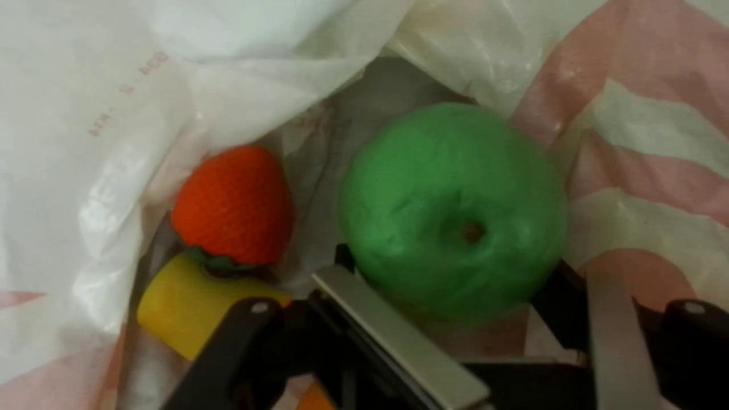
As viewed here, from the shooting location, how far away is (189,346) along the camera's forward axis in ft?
0.53

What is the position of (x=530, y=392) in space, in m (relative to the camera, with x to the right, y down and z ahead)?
(0.033, 0.037, 0.084)

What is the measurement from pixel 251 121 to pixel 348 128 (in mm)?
41

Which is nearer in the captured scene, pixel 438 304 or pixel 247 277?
pixel 438 304

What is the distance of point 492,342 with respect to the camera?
0.18 metres

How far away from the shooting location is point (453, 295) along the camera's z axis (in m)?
0.12

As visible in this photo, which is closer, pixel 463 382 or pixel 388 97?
pixel 463 382

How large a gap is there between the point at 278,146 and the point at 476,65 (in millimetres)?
88

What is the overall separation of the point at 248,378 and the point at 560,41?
156 mm

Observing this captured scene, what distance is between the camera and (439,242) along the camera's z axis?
12.1 cm

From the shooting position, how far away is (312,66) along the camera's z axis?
158 millimetres

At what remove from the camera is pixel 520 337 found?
0.587 feet

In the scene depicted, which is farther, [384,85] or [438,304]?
[384,85]

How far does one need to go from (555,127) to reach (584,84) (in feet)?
0.06

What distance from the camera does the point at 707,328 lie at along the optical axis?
10.8 centimetres

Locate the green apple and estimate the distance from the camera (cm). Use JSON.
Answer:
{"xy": [455, 188], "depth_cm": 11.8}

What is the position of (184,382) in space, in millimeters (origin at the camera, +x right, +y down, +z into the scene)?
(-35, 34, 81)

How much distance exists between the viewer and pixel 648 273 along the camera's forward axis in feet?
0.53
